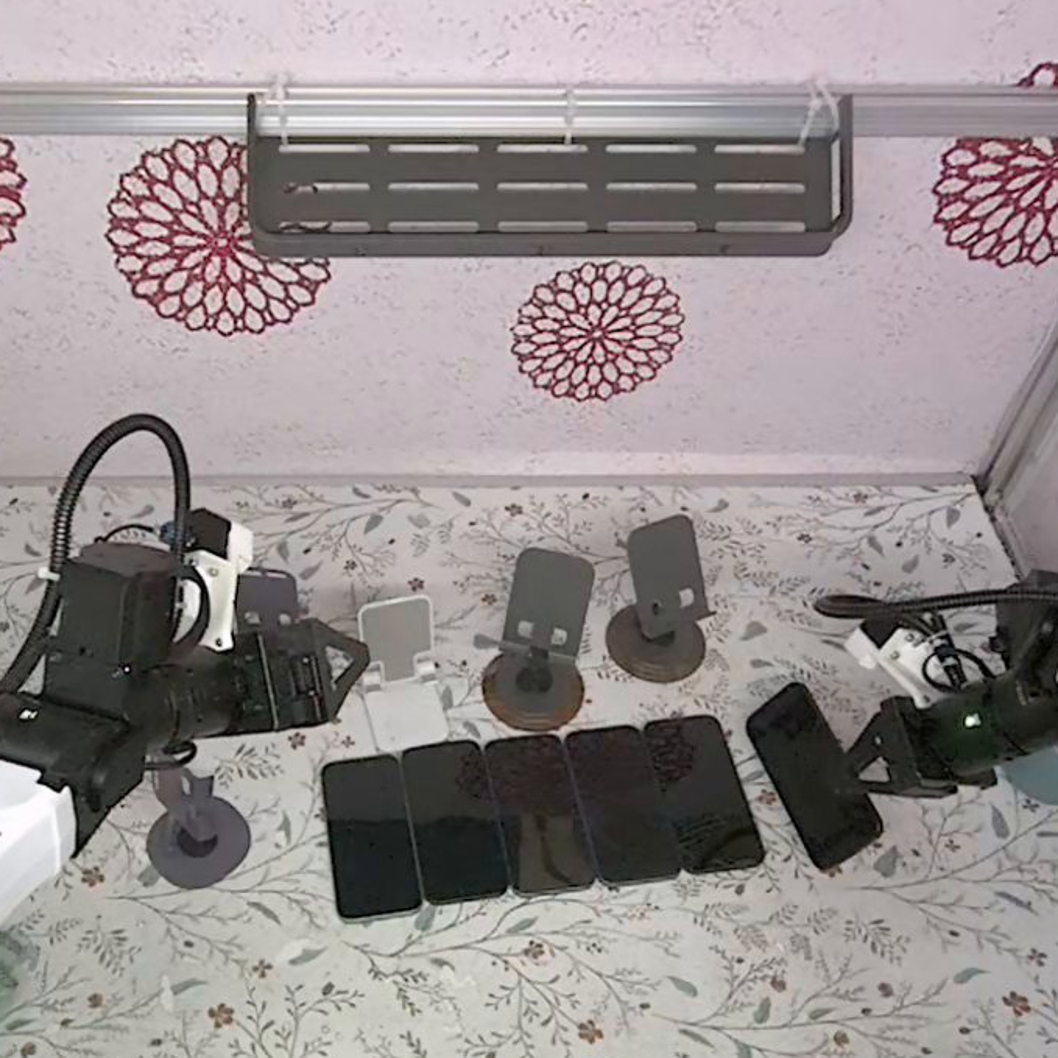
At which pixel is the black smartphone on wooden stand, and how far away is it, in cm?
(454, 809), 99.5 cm
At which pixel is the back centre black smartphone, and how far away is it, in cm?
(382, 878), 94.8 cm
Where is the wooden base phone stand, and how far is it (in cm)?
(535, 683), 106.1 cm
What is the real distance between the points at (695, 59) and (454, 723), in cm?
59.1
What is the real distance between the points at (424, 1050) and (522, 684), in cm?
33.8
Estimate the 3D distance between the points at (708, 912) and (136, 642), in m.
0.542
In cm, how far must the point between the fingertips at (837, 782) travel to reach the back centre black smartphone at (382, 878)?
37.6
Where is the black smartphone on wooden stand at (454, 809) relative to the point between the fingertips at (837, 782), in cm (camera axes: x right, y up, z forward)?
-30.6, -3.2, 6.0
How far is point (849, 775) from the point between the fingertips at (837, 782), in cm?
1.5
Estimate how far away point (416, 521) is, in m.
1.217
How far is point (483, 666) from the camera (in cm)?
108.3
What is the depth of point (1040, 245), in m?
1.078
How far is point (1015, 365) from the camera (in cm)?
117.3
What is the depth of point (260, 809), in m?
0.995
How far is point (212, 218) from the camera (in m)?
1.047
